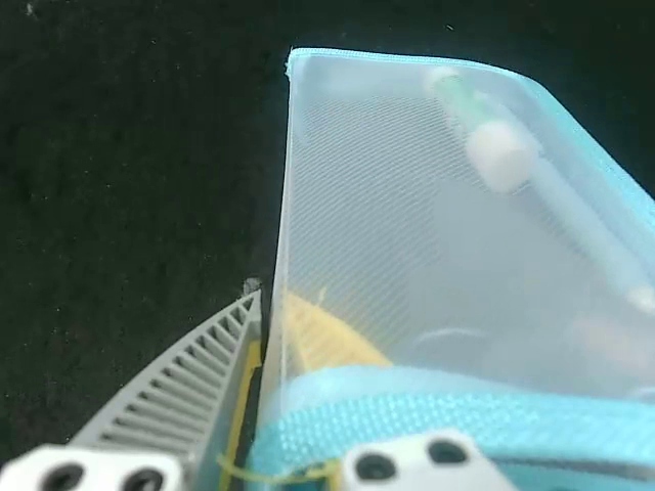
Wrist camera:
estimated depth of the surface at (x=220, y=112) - 28.0 cm
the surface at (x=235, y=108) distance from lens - 28.0 cm
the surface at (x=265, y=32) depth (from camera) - 28.7 cm
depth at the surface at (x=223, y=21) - 28.8 cm
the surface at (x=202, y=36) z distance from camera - 28.7 cm
